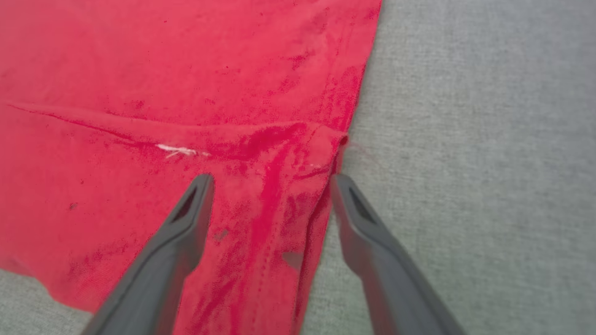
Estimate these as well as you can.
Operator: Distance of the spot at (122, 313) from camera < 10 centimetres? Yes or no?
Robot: yes
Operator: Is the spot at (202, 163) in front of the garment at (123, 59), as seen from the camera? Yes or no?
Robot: yes
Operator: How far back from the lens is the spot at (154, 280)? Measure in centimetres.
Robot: around 7 centimetres
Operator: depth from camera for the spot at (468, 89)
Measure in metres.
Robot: around 0.15 metres
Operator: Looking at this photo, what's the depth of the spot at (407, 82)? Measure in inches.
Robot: around 6 inches
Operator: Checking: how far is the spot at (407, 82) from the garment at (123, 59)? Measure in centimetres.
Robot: around 17 centimetres
